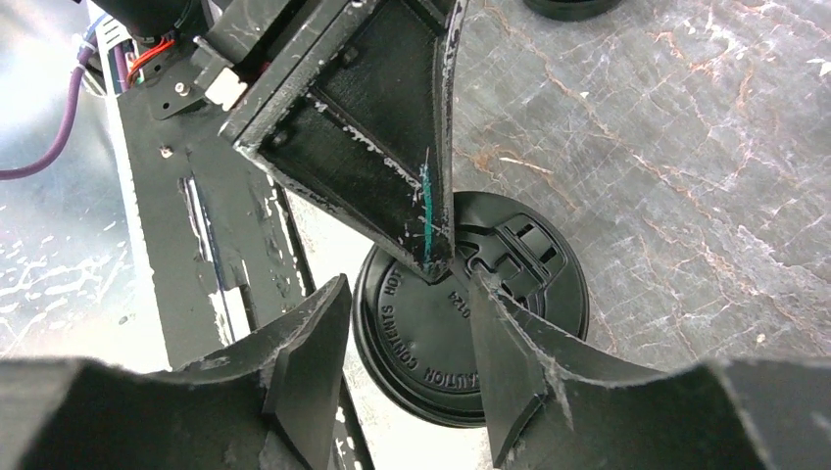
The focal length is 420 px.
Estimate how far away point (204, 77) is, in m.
0.107
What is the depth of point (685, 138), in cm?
25.0
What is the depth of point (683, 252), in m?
0.237
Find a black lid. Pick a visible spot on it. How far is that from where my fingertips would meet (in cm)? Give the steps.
Where the fingertips would meet: at (408, 284), depth ≈ 15.0 cm
Black lid: at (414, 340), depth ≈ 15.8 cm
Ahead = object depth − fingertip depth = 15.8 − 15.0 = 0.8 cm
Right of the fingertips ≈ 0.2 cm
Down from the fingertips ≈ 2.2 cm
Straight-line distance = √(ahead² + right² + down²) = √(0.8² + 0.2² + 2.2²) = 2.3 cm
